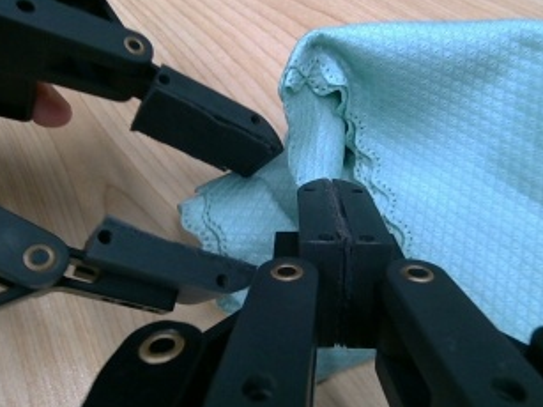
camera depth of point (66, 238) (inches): 5.5
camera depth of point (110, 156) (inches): 6.2
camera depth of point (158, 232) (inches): 5.3
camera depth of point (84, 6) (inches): 4.0
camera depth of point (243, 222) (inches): 4.3
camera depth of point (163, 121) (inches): 4.3
